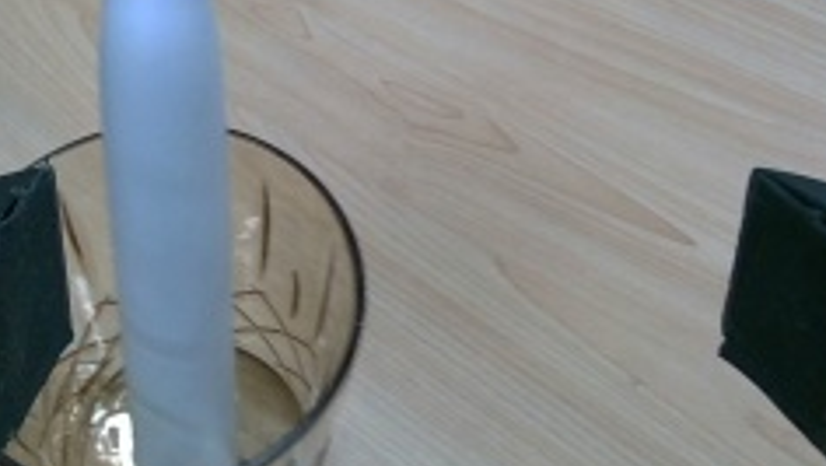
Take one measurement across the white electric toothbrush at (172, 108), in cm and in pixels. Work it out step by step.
Physical size ~ 2.1 cm
Edge pixels: (102, 112), (220, 106)
Apparent size = sqrt((220 - 102)**2 + (112 - 106)**2) = 118 px
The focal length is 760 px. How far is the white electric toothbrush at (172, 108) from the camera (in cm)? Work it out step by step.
Depth = focal length * physical size / apparent size = 760 * 2.1 / 118 = 13.5 cm
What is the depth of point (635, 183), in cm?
29.0
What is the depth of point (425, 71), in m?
0.32
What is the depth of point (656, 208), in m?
0.28
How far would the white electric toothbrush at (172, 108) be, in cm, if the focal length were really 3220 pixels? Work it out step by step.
Depth = focal length * physical size / apparent size = 3220 * 2.1 / 118 = 57.3 cm
